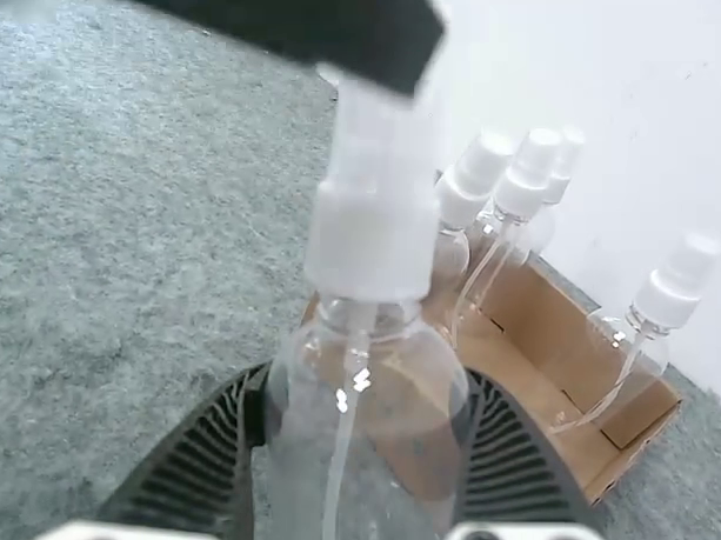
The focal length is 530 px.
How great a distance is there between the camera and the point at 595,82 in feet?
1.379

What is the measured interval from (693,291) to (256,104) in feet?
1.300

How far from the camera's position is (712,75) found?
36.6cm

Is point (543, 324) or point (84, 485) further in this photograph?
point (543, 324)

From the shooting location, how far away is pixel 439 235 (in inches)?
9.16

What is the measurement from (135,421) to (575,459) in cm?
23.7

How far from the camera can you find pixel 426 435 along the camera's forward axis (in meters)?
0.107

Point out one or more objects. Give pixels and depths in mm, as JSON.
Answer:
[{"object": "bottle", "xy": [369, 375], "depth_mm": 107}]

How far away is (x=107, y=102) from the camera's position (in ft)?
1.309

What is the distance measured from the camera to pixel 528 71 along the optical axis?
0.455 metres

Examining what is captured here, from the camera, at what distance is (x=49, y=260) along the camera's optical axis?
269mm

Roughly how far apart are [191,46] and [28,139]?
24.9 centimetres

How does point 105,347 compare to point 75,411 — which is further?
point 105,347

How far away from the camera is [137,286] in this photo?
0.912 ft

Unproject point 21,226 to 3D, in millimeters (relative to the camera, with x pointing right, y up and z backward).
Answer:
(-176, 23, -279)

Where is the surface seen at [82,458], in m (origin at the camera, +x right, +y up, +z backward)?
(-0.106, -0.072, -0.205)

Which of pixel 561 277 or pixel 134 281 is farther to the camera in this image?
pixel 561 277

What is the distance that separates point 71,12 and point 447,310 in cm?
43.8
